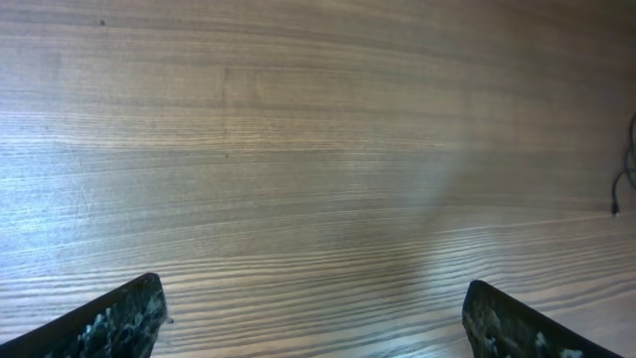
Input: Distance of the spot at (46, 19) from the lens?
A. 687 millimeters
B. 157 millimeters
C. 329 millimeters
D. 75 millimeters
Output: C.
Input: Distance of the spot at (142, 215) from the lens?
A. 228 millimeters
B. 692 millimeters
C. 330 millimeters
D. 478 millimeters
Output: C.
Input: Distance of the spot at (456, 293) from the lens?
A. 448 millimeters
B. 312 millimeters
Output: A.
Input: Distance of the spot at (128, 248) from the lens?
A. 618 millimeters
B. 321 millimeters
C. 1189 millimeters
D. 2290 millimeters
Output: B.
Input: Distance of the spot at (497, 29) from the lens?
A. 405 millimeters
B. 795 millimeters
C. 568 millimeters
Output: C.
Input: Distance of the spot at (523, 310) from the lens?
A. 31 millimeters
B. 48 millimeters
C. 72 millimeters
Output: C.
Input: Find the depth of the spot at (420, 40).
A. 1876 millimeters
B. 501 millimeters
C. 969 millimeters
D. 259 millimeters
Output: B.
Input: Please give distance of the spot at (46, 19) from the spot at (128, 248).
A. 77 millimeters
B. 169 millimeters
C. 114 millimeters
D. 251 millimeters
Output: D.
